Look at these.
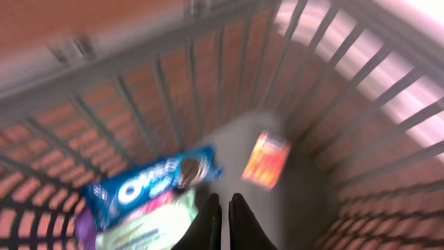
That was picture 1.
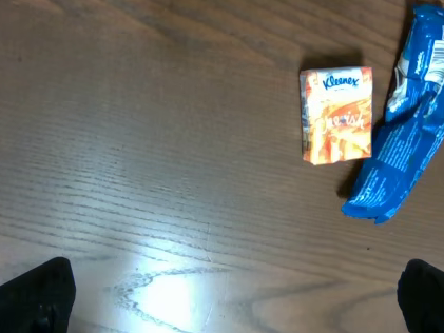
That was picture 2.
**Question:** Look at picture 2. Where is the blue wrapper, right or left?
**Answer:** right

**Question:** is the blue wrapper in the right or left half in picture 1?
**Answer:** left

